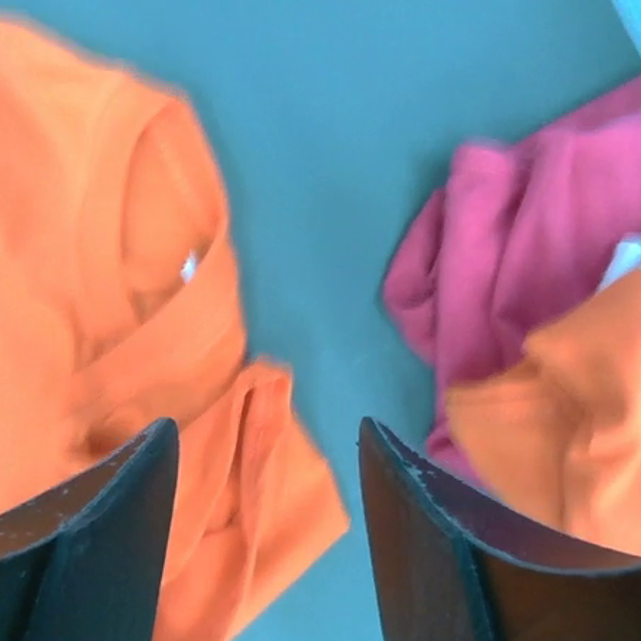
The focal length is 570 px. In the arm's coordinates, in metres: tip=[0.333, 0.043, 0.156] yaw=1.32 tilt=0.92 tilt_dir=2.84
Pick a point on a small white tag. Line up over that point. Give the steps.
Small white tag: at (188, 265)
Going straight down, the gripper lands at: (253, 407)
Offset right in the picture ≈ -0.032 m
Offset up in the picture ≈ 0.069 m
Picture right, in the arm's axes = (cos(yaw), sin(yaw)) = (cos(1.32), sin(1.32)) = (0.248, 0.969)
Picture up, in the arm's axes = (-sin(yaw), cos(yaw)) = (-0.969, 0.248)
Move = offset right × picture right + offset up × picture up = -0.032 × (0.248, 0.969) + 0.069 × (-0.969, 0.248) = (-0.075, -0.014) m
Goal = tip + move = (0.333, 0.043) + (-0.075, -0.014) = (0.258, 0.029) m
Distance to move = √((-0.075)² + (-0.014)²) = 0.076 m
Lined up already (within 0.02 m)? 0.076 ≥ 0.02, so no
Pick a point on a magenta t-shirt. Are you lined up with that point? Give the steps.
Magenta t-shirt: at (530, 246)
Going straight down, the gripper lands at: (253, 407)
Offset right in the picture ≈ 0.124 m
Offset up in the picture ≈ 0.074 m
Picture right, in the arm's axes = (cos(yaw), sin(yaw)) = (cos(1.32), sin(1.32)) = (0.248, 0.969)
Picture up, in the arm's axes = (-sin(yaw), cos(yaw)) = (-0.969, 0.248)
Move = offset right × picture right + offset up × picture up = 0.124 × (0.248, 0.969) + 0.074 × (-0.969, 0.248) = (-0.041, 0.139) m
Goal = tip + move = (0.333, 0.043) + (-0.041, 0.139) = (0.292, 0.182) m
Distance to move = √((-0.041)² + 0.139²) = 0.145 m
Lined up (within 0.02 m)? 0.145 ≥ 0.02, so no
